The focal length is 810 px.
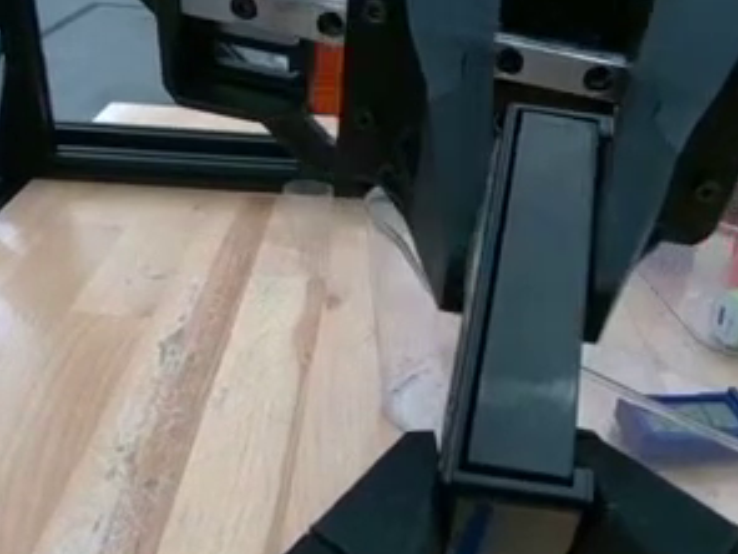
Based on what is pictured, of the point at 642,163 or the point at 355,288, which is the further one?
the point at 355,288

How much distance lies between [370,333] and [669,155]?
324mm

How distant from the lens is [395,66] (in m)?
0.160

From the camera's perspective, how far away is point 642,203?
4.97 inches

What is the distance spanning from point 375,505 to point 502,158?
53mm

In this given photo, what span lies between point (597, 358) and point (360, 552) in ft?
1.272

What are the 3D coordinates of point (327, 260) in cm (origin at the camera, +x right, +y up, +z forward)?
(-2.5, 1.0, 52.1)

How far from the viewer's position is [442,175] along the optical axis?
5.00 inches

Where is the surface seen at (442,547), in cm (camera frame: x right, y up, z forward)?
(0.8, -3.0, 8.8)

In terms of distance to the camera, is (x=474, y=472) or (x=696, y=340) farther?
(x=696, y=340)

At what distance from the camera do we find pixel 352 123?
0.175m

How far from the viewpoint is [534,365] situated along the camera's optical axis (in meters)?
0.092

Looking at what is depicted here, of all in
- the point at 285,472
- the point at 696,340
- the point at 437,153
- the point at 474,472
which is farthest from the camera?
the point at 696,340

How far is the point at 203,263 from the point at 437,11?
0.384 m

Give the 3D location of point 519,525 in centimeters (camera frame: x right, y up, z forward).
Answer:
(1.7, -2.7, 8.5)

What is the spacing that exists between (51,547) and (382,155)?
0.734 ft

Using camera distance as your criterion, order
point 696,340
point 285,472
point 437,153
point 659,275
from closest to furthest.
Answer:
point 437,153, point 285,472, point 696,340, point 659,275

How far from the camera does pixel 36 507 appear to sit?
32.5cm

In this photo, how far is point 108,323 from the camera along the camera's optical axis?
1.464 ft

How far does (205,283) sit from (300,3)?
32.7 cm

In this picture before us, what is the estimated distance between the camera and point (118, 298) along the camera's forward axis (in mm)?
470

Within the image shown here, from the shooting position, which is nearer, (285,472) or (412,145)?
(412,145)

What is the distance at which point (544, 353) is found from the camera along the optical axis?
9.3 centimetres
